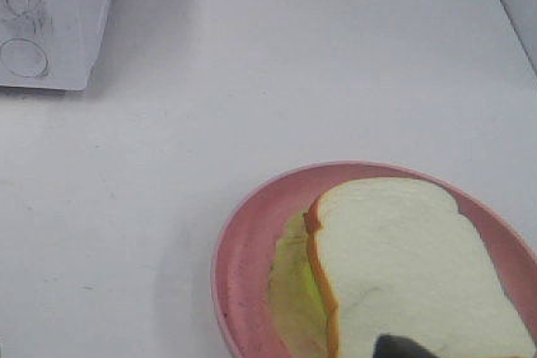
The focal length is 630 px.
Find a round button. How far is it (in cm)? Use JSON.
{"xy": [24, 59], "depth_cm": 49.4}
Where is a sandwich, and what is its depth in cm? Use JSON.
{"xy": [383, 256], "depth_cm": 37.1}
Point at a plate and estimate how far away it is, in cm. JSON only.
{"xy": [244, 250], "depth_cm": 42.4}
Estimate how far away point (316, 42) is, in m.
0.595
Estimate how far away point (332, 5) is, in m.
0.634
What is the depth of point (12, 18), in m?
0.466
